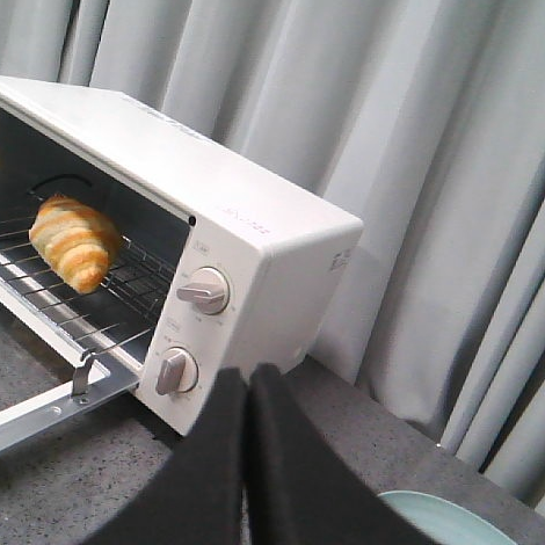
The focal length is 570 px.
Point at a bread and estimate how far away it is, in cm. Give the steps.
Position in the image: (75, 238)
Endpoints: (35, 220), (110, 265)
Apparent span = √((110 − 35)² + (265 − 220)²) = 87 px
Physical span ≈ 8.5 cm
Distance = focal length × physical span / apparent span = 570 × 8.5 / 87 = 55.7 cm
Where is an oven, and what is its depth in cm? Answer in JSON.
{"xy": [222, 278], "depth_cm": 42.2}
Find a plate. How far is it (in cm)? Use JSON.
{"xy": [438, 518], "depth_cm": 51.1}
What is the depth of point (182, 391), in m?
0.46
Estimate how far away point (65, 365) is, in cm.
53.4
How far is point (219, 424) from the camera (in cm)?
8.8
